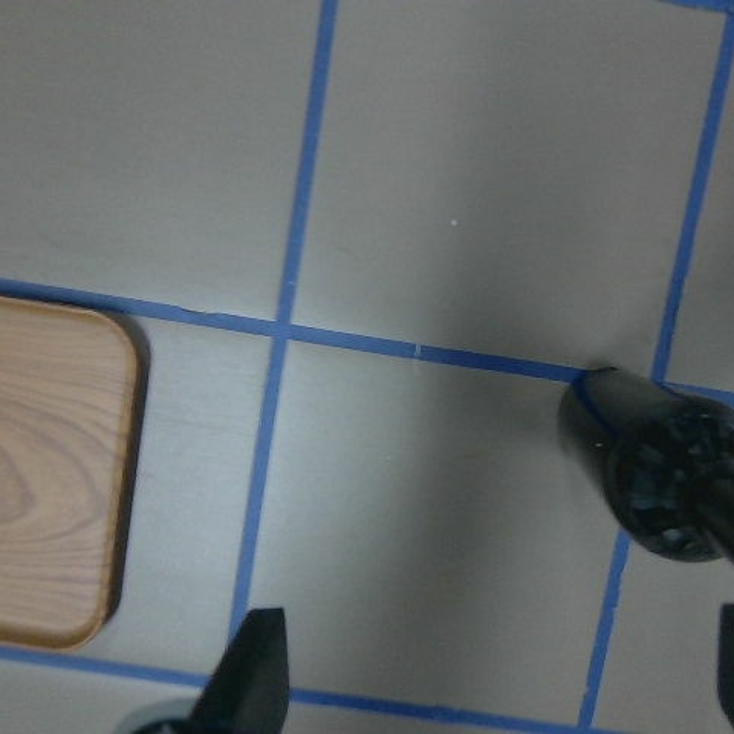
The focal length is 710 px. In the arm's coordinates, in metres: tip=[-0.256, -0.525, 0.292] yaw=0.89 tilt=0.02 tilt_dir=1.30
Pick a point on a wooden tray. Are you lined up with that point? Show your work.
Wooden tray: at (46, 378)
Going straight down, the gripper lands at: (454, 413)
Offset right in the picture ≈ -0.257 m
Offset up in the picture ≈ 0.027 m
Picture right, in the arm's axes = (cos(yaw), sin(yaw)) = (cos(0.89), sin(0.89)) = (0.629, 0.777)
Picture up, in the arm's axes = (-sin(yaw), cos(yaw)) = (-0.777, 0.629)
Move = offset right × picture right + offset up × picture up = -0.257 × (0.629, 0.777) + 0.027 × (-0.777, 0.629) = (-0.183, -0.183) m
Target = tip + move = (-0.256, -0.525) + (-0.183, -0.183) = (-0.439, -0.708) m
Distance to move = √((-0.183)² + (-0.183)²) = 0.259 m
Lined up (within 0.02 m)? 0.259 ≥ 0.02, so no
